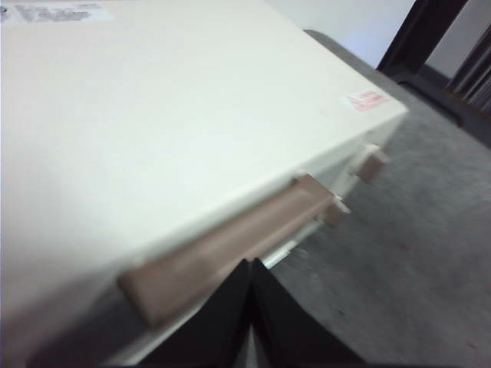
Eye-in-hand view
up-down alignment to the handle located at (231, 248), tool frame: 2.0 cm down
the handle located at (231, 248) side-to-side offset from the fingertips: 1.1 cm to the left
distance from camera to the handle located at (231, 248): 17.4 cm
